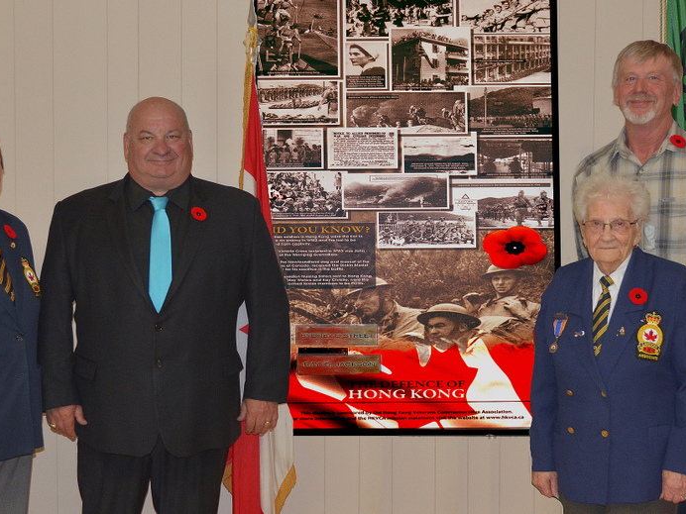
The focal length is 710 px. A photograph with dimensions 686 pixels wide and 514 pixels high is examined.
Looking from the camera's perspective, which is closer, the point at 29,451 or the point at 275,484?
the point at 29,451

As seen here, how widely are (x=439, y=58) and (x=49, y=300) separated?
210 centimetres

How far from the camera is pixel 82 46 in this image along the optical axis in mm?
3474

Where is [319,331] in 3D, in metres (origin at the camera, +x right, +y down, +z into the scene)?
(-0.11, 0.36, 3.44)

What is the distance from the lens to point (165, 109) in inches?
102

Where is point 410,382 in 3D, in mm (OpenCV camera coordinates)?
(329, 612, 3441)

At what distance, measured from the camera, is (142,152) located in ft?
8.40

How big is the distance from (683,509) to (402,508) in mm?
1344

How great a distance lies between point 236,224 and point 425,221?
1.16 meters

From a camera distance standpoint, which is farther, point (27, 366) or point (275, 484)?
point (275, 484)

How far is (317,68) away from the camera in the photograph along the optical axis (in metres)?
3.44

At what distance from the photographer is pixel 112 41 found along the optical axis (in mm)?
3475

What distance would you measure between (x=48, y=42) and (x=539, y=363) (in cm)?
279

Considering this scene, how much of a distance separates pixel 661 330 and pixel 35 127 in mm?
2950

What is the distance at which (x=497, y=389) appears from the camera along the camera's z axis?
3438 mm

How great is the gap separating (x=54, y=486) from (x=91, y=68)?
82.1 inches

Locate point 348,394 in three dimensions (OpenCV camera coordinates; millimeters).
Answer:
(26, 671, 3444)

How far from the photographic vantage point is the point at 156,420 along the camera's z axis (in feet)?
7.97

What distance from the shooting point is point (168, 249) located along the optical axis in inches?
99.7

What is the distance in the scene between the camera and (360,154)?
344 cm

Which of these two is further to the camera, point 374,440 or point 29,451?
point 374,440
